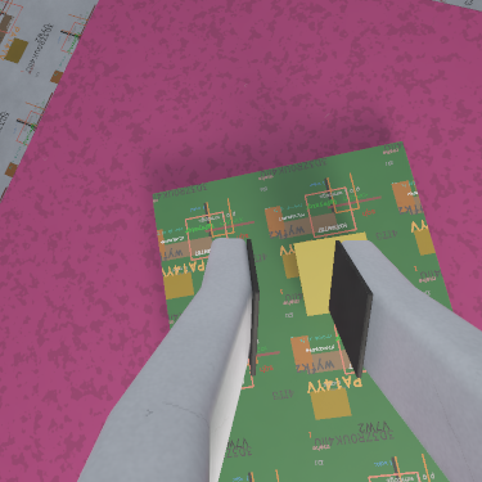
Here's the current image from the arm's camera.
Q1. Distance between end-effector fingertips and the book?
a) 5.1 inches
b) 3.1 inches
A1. a)

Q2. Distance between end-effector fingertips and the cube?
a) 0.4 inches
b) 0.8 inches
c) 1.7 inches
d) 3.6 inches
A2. d)

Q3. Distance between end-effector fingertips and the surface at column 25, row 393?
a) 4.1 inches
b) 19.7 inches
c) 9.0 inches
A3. c)

